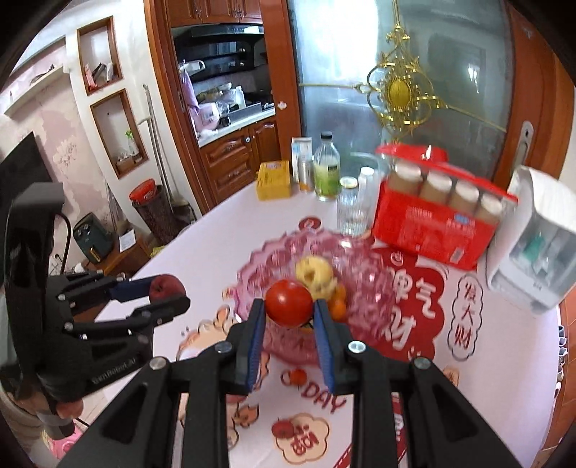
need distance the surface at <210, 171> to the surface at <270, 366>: 1.361 m
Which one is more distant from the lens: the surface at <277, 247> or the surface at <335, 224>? the surface at <335, 224>
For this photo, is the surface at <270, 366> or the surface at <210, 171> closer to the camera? the surface at <270, 366>
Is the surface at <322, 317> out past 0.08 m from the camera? yes
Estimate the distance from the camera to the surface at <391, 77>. 0.379 m
